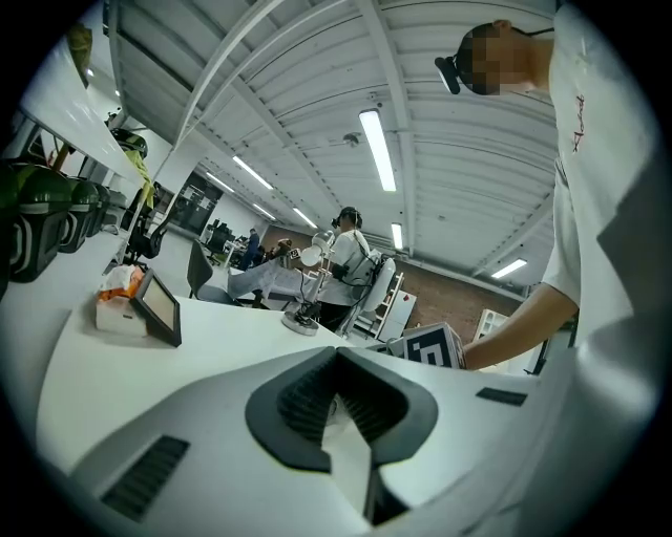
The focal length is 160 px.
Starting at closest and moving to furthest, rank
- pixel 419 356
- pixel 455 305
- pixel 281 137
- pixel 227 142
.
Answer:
pixel 419 356
pixel 281 137
pixel 227 142
pixel 455 305

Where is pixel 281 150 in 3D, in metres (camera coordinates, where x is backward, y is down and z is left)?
(-2.558, -2.230, 1.007)

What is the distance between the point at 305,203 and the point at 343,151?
2524 mm

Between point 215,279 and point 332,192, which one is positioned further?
point 332,192

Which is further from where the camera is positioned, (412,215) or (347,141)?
(412,215)

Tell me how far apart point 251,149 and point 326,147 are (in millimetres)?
1835

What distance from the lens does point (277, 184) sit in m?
3.95

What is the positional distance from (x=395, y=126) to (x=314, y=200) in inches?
118.07

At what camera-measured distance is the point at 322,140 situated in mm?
1778

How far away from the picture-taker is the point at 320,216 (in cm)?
487.8

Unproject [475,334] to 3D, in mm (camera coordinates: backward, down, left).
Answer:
(-3244, 1834, -3794)

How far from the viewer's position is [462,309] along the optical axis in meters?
3.54

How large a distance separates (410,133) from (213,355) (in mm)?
2126

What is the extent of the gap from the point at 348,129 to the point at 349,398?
254.0 centimetres

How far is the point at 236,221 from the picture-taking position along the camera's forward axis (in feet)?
14.26

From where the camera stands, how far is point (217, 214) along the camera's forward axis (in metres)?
3.95

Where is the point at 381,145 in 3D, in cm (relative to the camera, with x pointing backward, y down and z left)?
(-144.5, -132.8, -51.6)

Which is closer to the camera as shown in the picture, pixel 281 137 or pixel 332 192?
pixel 281 137

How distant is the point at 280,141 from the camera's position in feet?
6.87

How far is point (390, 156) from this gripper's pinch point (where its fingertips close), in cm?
207.5

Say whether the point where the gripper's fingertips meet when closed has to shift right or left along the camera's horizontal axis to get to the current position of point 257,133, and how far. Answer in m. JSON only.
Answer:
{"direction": "left", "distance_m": 1.410}

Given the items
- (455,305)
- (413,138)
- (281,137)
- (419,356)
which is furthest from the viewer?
(455,305)

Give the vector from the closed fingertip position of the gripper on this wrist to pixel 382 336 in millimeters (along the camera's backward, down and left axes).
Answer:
(-3882, 1848, -1301)

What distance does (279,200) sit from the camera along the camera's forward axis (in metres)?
4.46

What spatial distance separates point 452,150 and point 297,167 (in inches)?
108.31

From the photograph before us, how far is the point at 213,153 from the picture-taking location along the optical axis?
2965 millimetres

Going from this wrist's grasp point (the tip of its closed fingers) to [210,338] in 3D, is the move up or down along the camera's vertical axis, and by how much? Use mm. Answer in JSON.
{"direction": "down", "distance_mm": 98}
